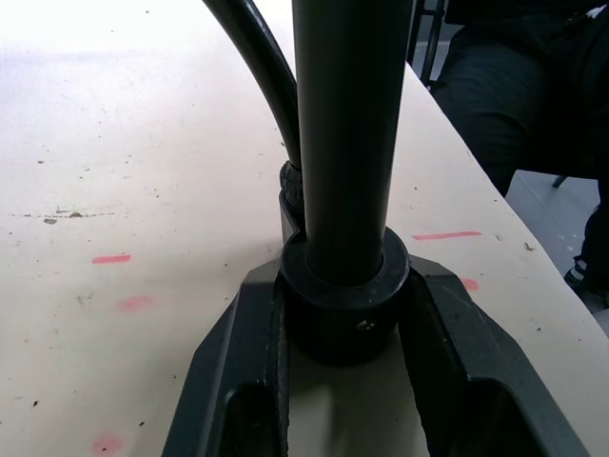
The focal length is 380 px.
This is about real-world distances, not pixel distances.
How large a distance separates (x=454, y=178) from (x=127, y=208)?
12.1cm

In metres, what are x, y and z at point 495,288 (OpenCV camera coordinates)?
(0.055, 0.018, 0.107)

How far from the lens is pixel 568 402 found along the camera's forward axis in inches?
3.31

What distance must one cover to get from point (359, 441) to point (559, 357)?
55 mm

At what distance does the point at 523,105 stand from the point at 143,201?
0.66 m

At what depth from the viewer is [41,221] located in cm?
12.7

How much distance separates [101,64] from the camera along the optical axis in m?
0.22

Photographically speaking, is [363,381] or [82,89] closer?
[363,381]

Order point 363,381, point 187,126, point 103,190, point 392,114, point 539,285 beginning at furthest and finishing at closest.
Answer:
point 187,126, point 103,190, point 539,285, point 363,381, point 392,114

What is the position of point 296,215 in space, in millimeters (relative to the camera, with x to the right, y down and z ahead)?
(-2, -3, 92)

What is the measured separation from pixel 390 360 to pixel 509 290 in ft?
0.14

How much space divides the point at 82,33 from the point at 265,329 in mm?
279

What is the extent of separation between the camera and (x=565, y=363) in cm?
9.1

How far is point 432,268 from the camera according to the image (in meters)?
0.08

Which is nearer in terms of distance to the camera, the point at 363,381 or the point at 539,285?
the point at 363,381

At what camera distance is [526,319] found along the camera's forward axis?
100 mm

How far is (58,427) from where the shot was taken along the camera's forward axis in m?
0.08

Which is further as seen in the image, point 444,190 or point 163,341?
point 444,190

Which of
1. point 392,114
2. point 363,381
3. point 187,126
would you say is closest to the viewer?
point 392,114

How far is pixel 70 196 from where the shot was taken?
136 mm

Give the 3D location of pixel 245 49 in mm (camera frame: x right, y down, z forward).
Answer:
(-12, -35, 74)

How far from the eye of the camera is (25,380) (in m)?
0.09

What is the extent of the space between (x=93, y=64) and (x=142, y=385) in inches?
8.05
